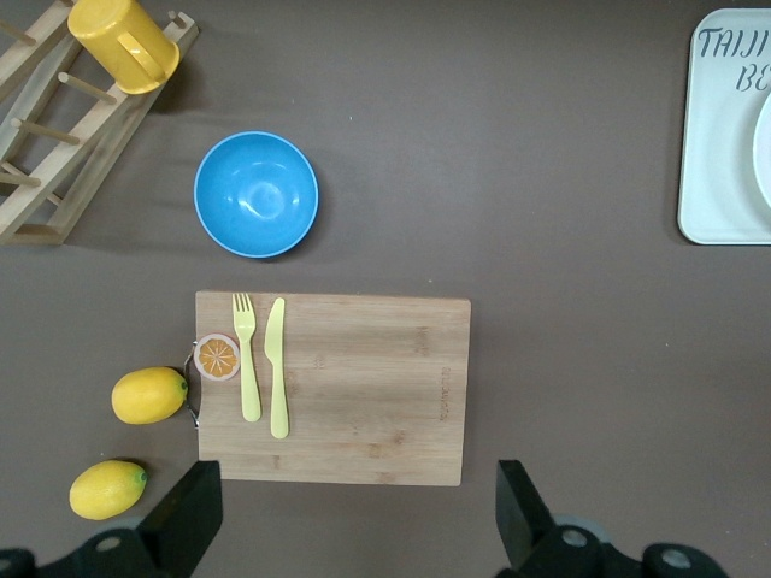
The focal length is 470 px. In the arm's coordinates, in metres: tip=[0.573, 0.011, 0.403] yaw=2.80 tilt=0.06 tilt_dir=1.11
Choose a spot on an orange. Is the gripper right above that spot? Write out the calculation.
Orange: at (215, 355)
Going straight down, the gripper lands at: (383, 295)
Offset right in the picture ≈ -0.204 m
Offset up in the picture ≈ -0.067 m
Picture right, in the arm's axes = (cos(yaw), sin(yaw)) = (cos(2.80), sin(2.80)) = (-0.942, 0.335)
Picture up, in the arm's axes = (-sin(yaw), cos(yaw)) = (-0.335, -0.942)
Move = offset right × picture right + offset up × picture up = -0.204 × (-0.942, 0.335) + (-0.067) × (-0.335, -0.942) = (0.215, -0.005) m
Target = tip + move = (0.573, 0.011) + (0.215, -0.005) = (0.788, 0.006) m
Length of the move = √(0.215² + (-0.005)²) = 0.215 m
Lined up (within 0.02 m)? 0.215 ≥ 0.02, so no
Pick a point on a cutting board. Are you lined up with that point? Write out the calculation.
Cutting board: at (376, 366)
Going straight down, the gripper lands at: (383, 295)
Offset right in the picture ≈ -0.010 m
Offset up in the picture ≈ -0.085 m
Picture right, in the arm's axes = (cos(yaw), sin(yaw)) = (cos(2.80), sin(2.80)) = (-0.942, 0.335)
Picture up, in the arm's axes = (-sin(yaw), cos(yaw)) = (-0.335, -0.942)
Move = offset right × picture right + offset up × picture up = -0.010 × (-0.942, 0.335) + (-0.085) × (-0.335, -0.942) = (0.038, 0.077) m
Target = tip + move = (0.573, 0.011) + (0.038, 0.077) = (0.611, 0.088) m
Length of the move = √(0.038² + 0.077²) = 0.086 m
Lined up (within 0.02 m)? 0.086 ≥ 0.02, so no
